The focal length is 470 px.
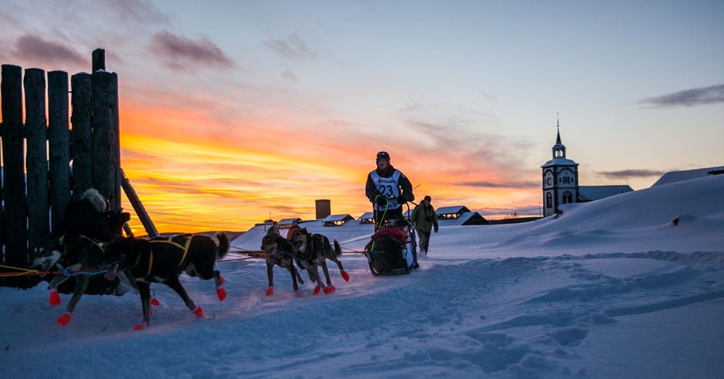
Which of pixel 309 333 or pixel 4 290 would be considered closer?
pixel 309 333

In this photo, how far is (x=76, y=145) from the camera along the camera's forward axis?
669 centimetres

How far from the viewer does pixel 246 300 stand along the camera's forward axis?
6.83m

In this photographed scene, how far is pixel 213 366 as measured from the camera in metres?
3.82

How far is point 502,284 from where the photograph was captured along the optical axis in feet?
24.5

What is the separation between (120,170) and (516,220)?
67.1 meters

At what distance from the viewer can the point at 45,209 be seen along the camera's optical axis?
6500 mm

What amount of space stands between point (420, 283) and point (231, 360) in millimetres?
4297

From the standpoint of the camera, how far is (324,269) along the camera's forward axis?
25.7 feet

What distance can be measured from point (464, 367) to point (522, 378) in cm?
41

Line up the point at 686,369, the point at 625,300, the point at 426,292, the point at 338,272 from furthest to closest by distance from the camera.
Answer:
1. the point at 338,272
2. the point at 426,292
3. the point at 625,300
4. the point at 686,369

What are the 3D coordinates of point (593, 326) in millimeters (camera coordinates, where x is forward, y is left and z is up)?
(4547, -2239, -1322)

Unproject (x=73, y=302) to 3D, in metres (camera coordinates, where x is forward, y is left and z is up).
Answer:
(5.09, 3.12, -1.22)

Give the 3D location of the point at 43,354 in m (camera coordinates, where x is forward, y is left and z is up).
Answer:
(4.17, 2.82, -1.46)

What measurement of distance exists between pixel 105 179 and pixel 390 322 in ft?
15.2

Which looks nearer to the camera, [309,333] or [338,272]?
[309,333]

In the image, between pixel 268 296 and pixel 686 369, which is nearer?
pixel 686 369

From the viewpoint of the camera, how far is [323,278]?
9477 mm

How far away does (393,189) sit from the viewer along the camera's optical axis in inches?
382

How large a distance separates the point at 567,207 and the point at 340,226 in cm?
2008

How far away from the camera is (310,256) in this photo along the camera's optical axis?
24.1 feet

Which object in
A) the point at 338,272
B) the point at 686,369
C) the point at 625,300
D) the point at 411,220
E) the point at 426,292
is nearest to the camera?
the point at 686,369

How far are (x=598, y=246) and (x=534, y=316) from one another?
1213 centimetres
